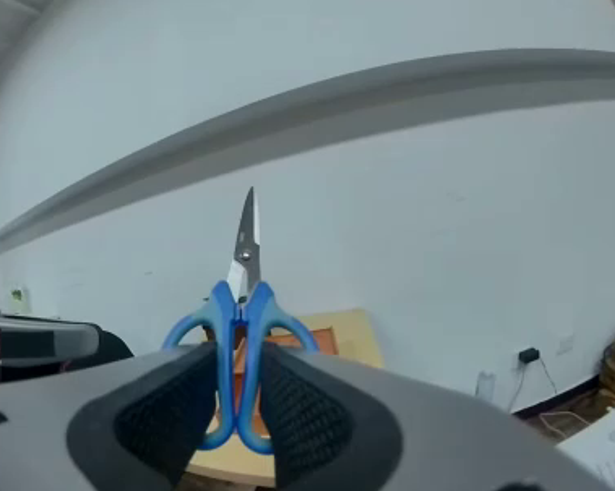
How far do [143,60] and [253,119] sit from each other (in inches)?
21.87

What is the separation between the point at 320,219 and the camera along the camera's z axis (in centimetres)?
87.6

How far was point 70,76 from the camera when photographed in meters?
0.721

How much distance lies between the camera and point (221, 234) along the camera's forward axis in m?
0.928

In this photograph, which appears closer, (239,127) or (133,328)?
(239,127)

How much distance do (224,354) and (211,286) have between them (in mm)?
948

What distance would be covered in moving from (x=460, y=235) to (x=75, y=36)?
212.3cm

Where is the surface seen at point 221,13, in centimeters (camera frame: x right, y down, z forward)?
(-26.1, -85.3, 63.4)

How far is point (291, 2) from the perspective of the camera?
0.619m

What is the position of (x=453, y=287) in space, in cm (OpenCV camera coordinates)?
(52.8, 15.3, 86.7)

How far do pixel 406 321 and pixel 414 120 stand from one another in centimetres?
70.2

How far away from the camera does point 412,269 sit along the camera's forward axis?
873mm

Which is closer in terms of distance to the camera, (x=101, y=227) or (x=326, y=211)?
(x=326, y=211)

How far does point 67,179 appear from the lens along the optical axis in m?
0.806

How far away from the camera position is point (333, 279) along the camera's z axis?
2.987ft

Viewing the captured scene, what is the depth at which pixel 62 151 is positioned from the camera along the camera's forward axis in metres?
0.787

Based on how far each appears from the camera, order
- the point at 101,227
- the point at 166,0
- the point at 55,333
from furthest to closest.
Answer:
the point at 101,227 > the point at 166,0 > the point at 55,333

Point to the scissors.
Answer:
(242, 298)
